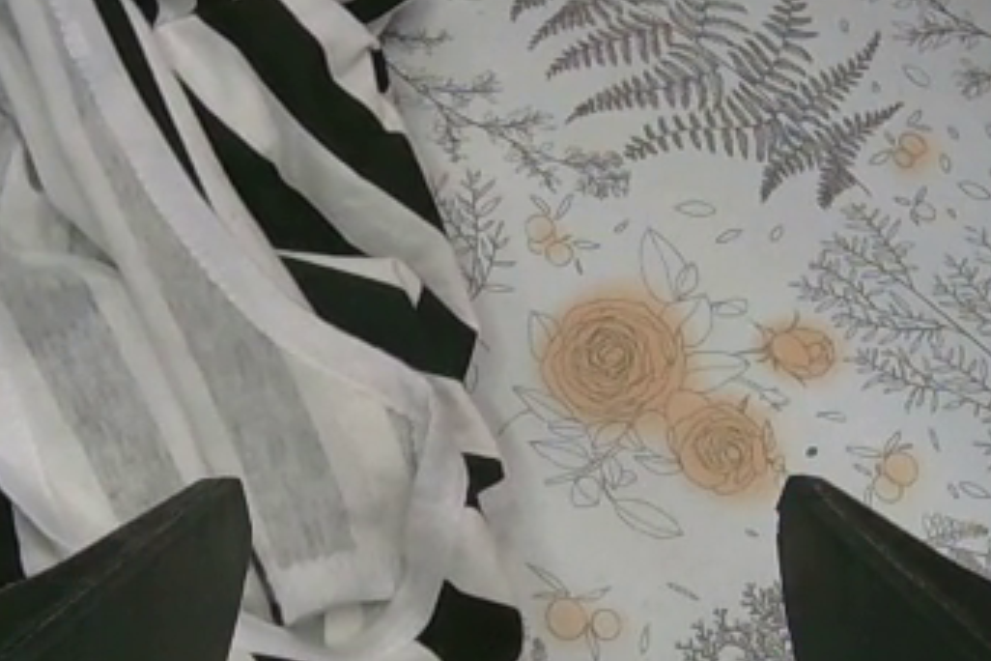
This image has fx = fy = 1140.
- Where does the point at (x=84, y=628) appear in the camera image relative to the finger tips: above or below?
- Below
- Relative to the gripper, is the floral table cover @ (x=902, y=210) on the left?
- No
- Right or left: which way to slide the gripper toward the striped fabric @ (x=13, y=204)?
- Left
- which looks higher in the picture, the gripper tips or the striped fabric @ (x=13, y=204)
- The striped fabric @ (x=13, y=204)
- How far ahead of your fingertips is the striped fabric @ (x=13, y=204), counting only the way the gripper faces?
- 14.0 cm
